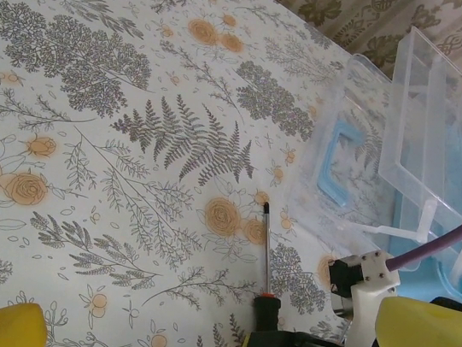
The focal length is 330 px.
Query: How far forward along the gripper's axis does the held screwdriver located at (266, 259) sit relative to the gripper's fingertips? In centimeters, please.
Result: About 20.8 centimeters
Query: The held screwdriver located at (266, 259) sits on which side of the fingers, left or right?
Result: Right
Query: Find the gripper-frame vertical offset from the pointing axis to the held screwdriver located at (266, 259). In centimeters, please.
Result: Down 13.5 centimeters
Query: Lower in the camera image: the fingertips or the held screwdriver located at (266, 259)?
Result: The fingertips
